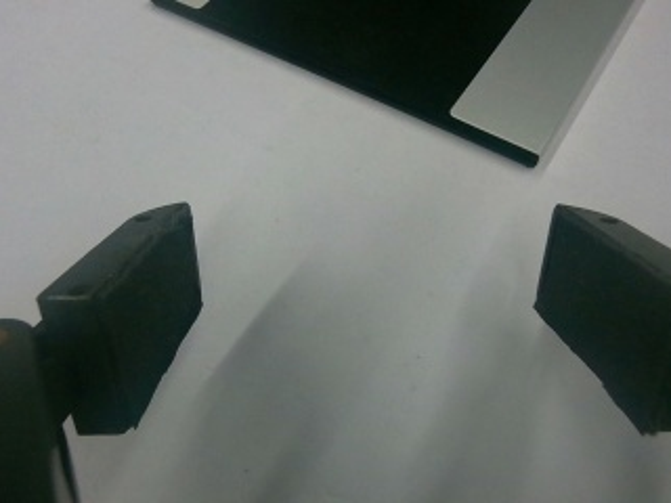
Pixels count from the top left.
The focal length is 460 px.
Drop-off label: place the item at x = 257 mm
Operator: whats closer to the camera point column 147, row 84 or point column 19, row 227
Robot: point column 19, row 227
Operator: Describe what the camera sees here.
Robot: Two dark gripper fingers reach in from the left and right over a pale, plain surface. At the top, part of a flat black object with silver-grey areas is in view. Soft shadows fall across the surface between the fingers.
Operator: Could you estimate how far the point at column 391, row 40 is from the camera?
Robot: 15.5 centimetres
Operator: I want to know how far point column 533, row 430 is from the camera.
Robot: 9.8 centimetres
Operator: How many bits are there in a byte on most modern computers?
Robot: Eight bits
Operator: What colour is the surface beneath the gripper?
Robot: The surface is white or pale grey.
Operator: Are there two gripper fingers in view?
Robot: Yes, there is one on each side of the photo.
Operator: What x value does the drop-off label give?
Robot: 257 mm
